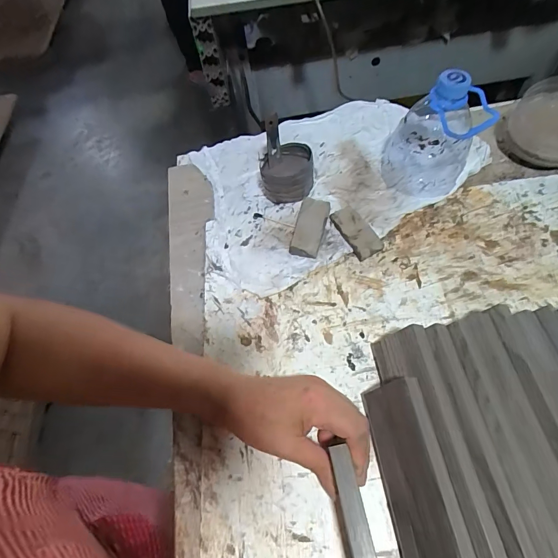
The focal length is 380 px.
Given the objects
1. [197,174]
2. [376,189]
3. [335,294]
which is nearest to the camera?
[335,294]

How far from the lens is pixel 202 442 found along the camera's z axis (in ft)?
1.135

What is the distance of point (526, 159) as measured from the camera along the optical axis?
18.84 inches

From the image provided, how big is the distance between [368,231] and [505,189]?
0.626 feet

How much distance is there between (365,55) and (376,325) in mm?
1314

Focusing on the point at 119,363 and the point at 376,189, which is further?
the point at 376,189

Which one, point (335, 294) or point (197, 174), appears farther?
point (197, 174)

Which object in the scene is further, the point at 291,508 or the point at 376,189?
the point at 376,189

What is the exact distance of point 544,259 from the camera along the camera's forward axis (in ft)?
1.343

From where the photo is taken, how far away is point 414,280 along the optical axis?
411mm

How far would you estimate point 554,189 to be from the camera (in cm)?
45.6

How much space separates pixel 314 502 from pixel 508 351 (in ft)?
0.681

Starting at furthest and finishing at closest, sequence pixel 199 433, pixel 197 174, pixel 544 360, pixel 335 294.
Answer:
pixel 197 174
pixel 335 294
pixel 199 433
pixel 544 360

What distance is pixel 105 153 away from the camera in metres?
2.201

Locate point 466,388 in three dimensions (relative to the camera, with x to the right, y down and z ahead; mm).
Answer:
(153, 89, 309)

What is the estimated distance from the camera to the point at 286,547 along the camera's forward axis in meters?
0.302

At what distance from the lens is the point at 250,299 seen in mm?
416

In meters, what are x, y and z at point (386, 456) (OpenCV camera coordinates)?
(0.089, 0.146, 0.313)

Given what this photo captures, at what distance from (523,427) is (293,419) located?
0.580 feet

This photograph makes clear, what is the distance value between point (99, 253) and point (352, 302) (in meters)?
1.934

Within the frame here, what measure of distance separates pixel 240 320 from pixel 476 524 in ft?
0.854

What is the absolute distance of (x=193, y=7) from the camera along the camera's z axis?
93.6cm

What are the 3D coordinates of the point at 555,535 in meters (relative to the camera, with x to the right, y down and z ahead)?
(0.189, 0.175, 0.259)
